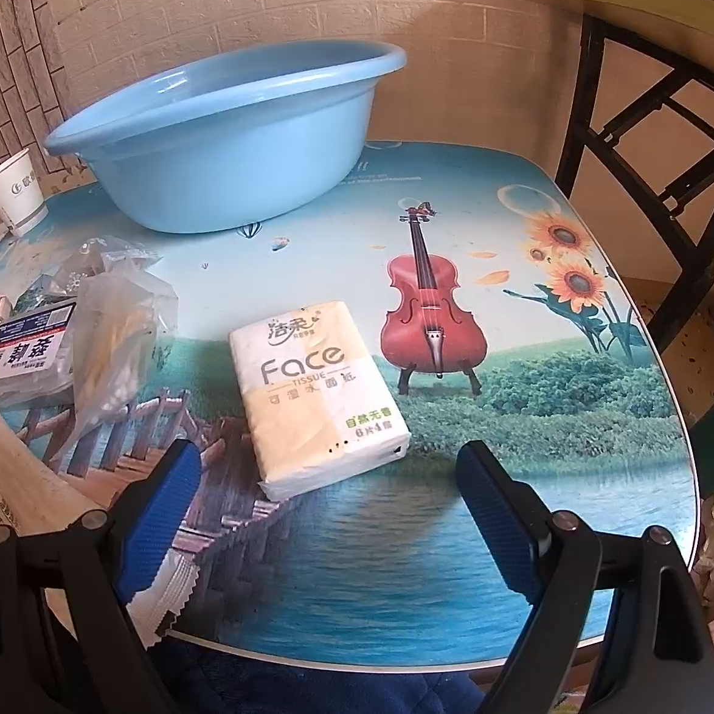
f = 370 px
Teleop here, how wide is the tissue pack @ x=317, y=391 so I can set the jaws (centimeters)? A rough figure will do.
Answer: That'd be about 5 cm.
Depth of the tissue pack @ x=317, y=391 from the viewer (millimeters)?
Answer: Roughly 118 mm from the viewpoint.
